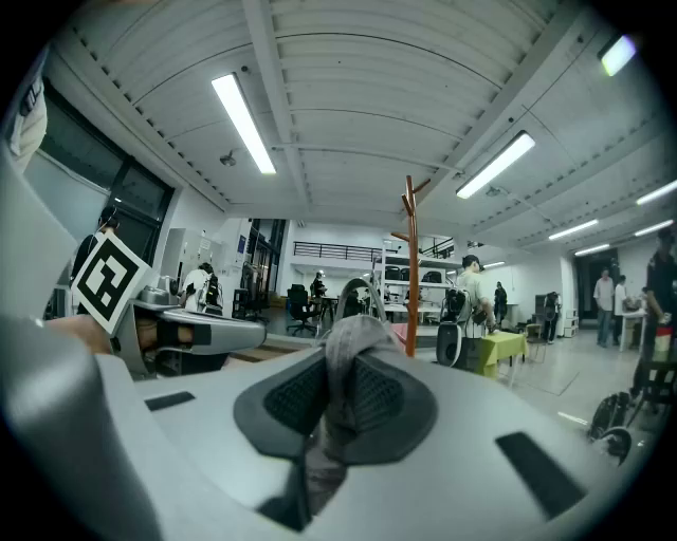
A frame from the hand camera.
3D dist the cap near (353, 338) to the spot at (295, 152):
2.14 m
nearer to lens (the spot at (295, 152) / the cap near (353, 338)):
The cap near (353, 338)
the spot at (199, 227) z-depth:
2.32 m
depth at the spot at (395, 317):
4.13 m
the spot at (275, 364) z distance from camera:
0.07 m
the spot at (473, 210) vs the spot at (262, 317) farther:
The spot at (262, 317)
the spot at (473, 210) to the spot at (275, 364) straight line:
3.58 m
